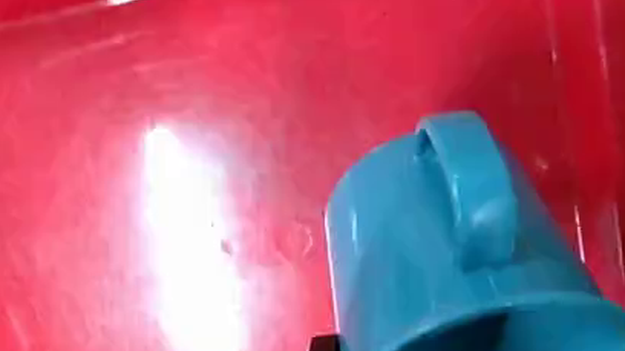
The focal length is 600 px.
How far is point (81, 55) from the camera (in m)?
0.24
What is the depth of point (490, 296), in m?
0.12
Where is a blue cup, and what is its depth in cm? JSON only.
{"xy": [458, 282], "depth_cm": 12.3}
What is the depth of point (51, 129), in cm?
24.9
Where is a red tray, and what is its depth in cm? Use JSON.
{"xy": [146, 83], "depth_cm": 23.7}
